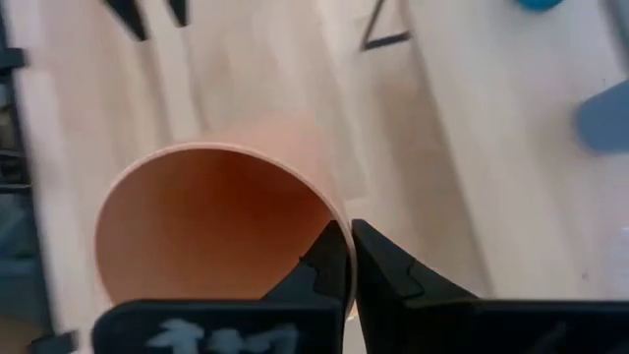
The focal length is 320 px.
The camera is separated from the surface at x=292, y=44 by 44.7 cm.
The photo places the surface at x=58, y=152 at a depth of 41.4 cm.
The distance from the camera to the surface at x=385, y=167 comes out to 43.5 cm.
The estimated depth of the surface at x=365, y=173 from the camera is 43.3 cm.
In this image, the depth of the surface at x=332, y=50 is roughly 45.0 cm.
